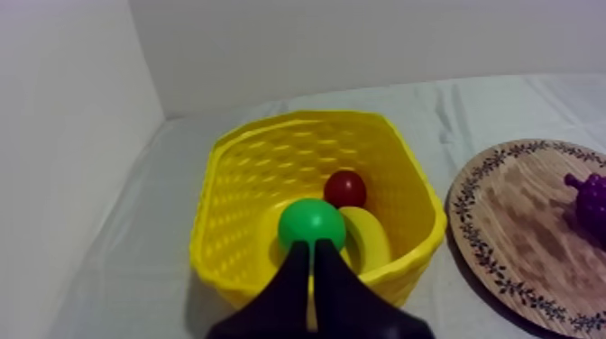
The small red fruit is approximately 4.8 cm in width.
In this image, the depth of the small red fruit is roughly 38.5 cm.
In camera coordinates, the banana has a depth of 32.7 cm.
